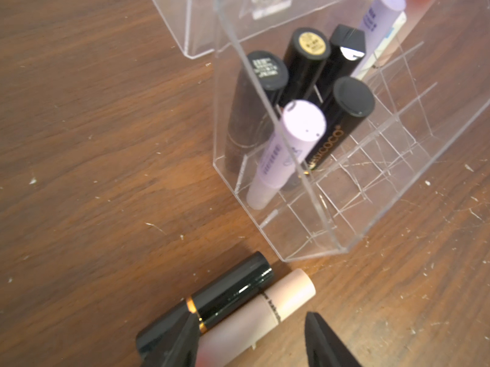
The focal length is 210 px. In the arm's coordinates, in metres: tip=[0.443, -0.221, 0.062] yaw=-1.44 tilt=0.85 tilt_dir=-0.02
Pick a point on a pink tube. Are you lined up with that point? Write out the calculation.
Pink tube: pixel (286, 296)
Spot straight below the gripper: (242, 310)
Error right in the picture ≈ 0.026 m
Error up in the picture ≈ 0.008 m
Picture right, in the arm's axes = (cos(yaw), sin(yaw)) = (cos(-1.44), sin(-1.44)) = (0.130, -0.991)
Picture up, in the arm's axes = (-sin(yaw), cos(yaw)) = (0.991, 0.130)
Move = error right · picture right + error up · picture up = 0.026 · (0.130, -0.991) + 0.008 · (0.991, 0.130) = (0.011, -0.025) m
New position = tip + move = (0.443, -0.221) + (0.011, -0.025) = (0.454, -0.246) m
Distance to move = √(0.011² + (-0.025)²) = 0.027 m
Lined up (within 0.02 m)? 0.027 ≥ 0.02, so no
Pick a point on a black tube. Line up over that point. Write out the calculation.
Black tube: pixel (235, 286)
Spot straight below the gripper: (242, 310)
Error right in the picture ≈ -0.004 m
Error up in the picture ≈ 0.013 m
Picture right, in the arm's axes = (cos(yaw), sin(yaw)) = (cos(-1.44), sin(-1.44)) = (0.130, -0.991)
Picture up, in the arm's axes = (-sin(yaw), cos(yaw)) = (0.991, 0.130)
Move = error right · picture right + error up · picture up = -0.004 · (0.130, -0.991) + 0.013 · (0.991, 0.130) = (0.012, 0.006) m
New position = tip + move = (0.443, -0.221) + (0.012, 0.006) = (0.455, -0.215) m
Distance to move = √(0.012² + 0.006²) = 0.013 m
Lined up before moving (within 0.02 m)? 0.013 < 0.02, so yes
